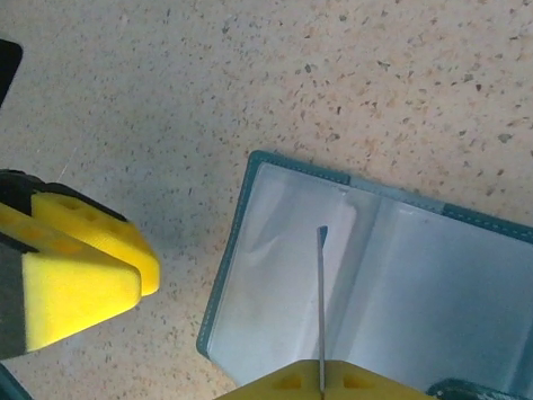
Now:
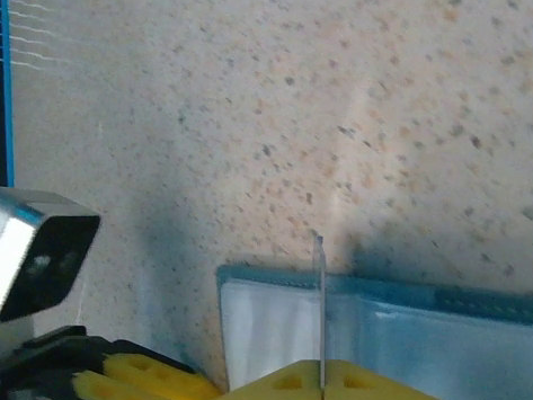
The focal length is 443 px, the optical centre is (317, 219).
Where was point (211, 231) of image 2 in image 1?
[235, 127]
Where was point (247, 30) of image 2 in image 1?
out of view
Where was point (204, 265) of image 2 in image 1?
[220, 154]
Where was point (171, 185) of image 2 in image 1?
[200, 84]
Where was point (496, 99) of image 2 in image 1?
[499, 62]
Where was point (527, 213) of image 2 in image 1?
[501, 137]
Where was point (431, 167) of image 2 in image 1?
[442, 99]
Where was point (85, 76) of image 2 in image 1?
out of view
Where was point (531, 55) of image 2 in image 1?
[528, 38]
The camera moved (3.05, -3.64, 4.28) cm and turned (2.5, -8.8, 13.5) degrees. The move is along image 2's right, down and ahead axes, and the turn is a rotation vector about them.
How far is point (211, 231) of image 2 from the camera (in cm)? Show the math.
Same point in image 1: (235, 127)
Lens distortion: small
Without the rotation = (235, 127) rotated by (-2.5, 8.8, -13.5) degrees = (287, 162)
Shift in x = 287 - 211 = 76 px
Pixels from centre = 287 - 317 = -30 px
Depth = (focal length · move right - pixels from centre · move ahead) / shift = (443 · 3.05 - (-30) · 4.28) / 76 = (1351.15 - (-128.4)) / 76 = 1479.55 / 76 = 19.5 cm
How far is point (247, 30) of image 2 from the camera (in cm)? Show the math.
Same point in image 1: out of view, so can't triangulate
Depth by eye ≈ 17.0 cm
